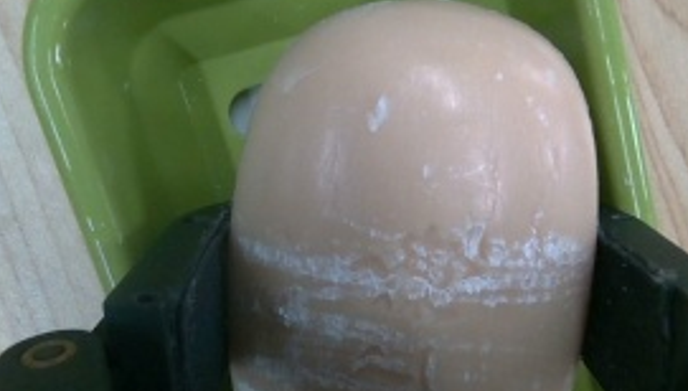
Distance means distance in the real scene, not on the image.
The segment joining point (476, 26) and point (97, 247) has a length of 2.8 inches.
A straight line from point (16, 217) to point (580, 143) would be 4.4 inches long.
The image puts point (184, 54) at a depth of 4.5 inches.
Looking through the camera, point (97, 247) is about 3.8 inches away.
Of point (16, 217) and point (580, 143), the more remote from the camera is point (16, 217).
